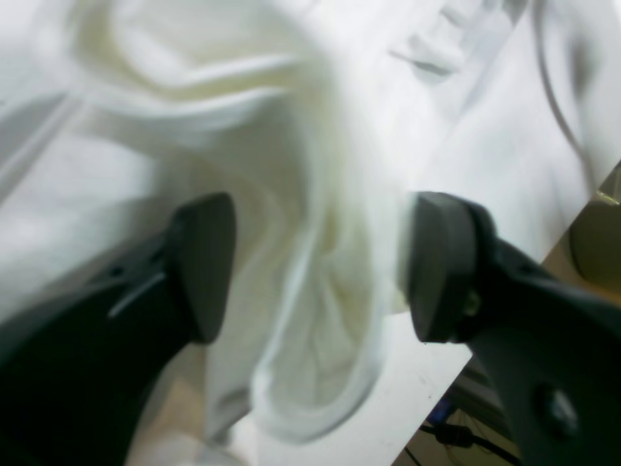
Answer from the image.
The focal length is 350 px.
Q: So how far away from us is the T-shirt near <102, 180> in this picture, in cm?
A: Approx. 14.2 cm
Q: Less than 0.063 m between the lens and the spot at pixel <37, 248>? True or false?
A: False
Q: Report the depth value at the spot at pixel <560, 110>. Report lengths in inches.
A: Approx. 11.6 in
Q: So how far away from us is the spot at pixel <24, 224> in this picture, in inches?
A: Approx. 5.5 in
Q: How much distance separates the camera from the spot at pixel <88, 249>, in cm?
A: Approx. 14.6 cm
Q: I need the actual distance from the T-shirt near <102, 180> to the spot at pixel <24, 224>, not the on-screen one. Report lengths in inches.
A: Approx. 1.3 in
